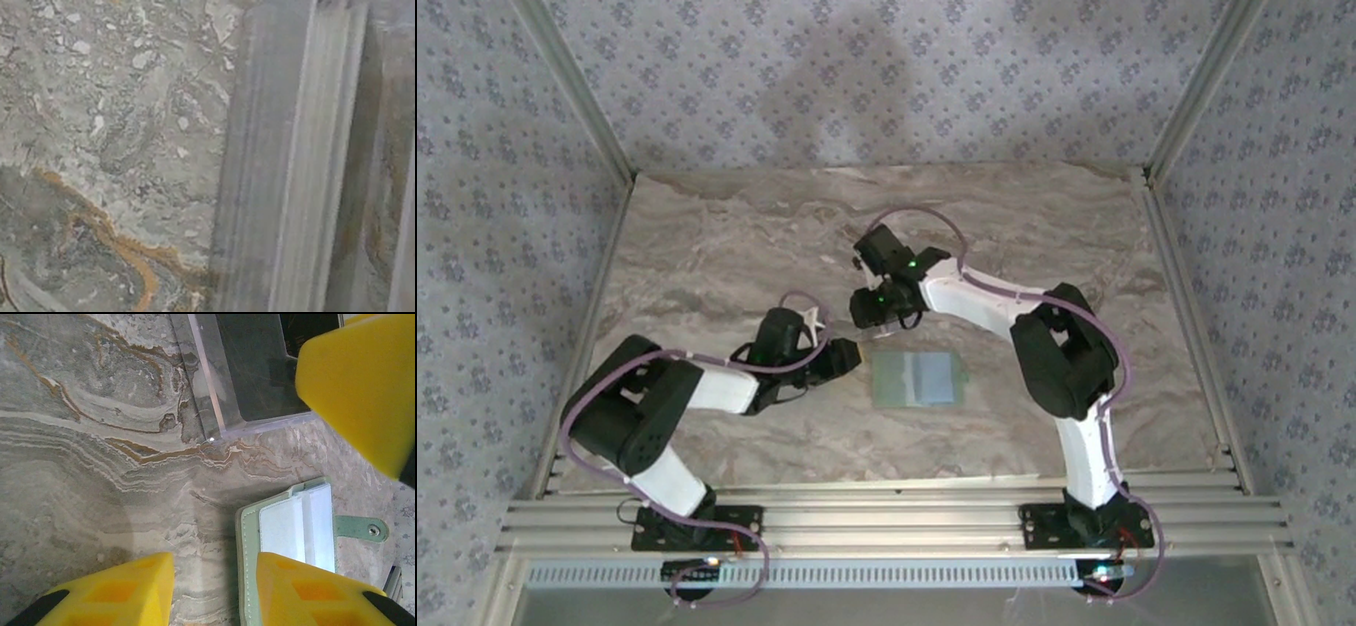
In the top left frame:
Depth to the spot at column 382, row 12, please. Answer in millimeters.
136
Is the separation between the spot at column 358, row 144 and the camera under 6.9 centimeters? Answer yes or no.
No
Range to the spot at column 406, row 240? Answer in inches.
5.2
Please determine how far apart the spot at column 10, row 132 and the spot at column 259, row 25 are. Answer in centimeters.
6.7
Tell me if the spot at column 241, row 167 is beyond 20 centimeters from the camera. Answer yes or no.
No
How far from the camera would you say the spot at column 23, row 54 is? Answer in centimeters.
15.2
